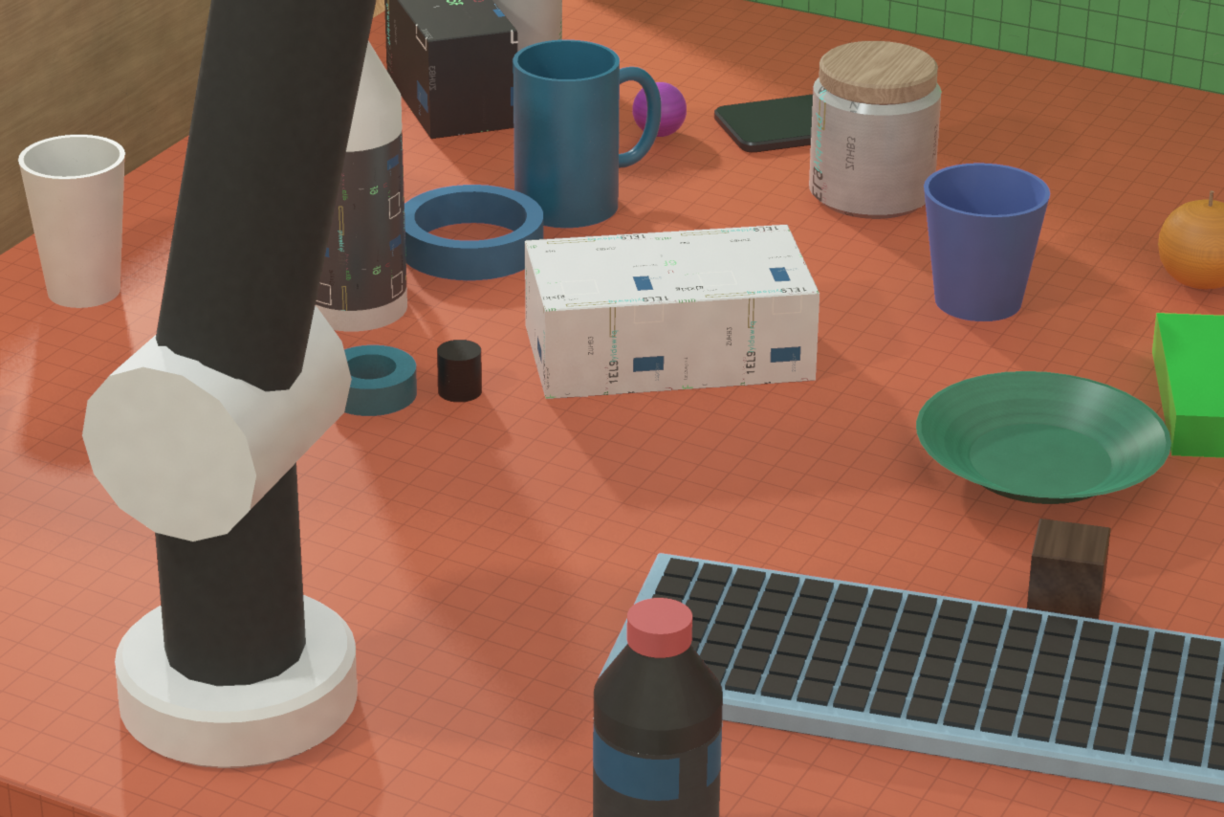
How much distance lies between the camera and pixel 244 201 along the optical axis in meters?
1.337

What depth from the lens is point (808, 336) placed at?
181.9cm

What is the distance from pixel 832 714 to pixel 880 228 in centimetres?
59.7

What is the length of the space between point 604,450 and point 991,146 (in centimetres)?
52.2

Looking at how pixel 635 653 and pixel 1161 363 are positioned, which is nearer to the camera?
pixel 635 653

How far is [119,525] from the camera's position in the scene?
168.1 cm

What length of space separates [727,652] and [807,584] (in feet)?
0.266

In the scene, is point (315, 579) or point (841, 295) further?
point (841, 295)

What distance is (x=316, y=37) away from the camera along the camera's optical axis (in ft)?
4.240

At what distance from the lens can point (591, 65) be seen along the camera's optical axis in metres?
2.032

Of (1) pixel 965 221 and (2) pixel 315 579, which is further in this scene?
(1) pixel 965 221

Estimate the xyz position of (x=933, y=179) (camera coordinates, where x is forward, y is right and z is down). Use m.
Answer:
(1.907, 0.209, -0.149)

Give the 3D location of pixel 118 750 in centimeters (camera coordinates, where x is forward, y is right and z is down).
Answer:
(149.4, -25.1, 17.4)

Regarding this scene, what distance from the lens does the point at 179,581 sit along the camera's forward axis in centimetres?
146.0

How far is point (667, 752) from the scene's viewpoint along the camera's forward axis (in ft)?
4.440

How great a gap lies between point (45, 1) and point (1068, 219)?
78.7 cm

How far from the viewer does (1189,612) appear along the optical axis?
161.2cm
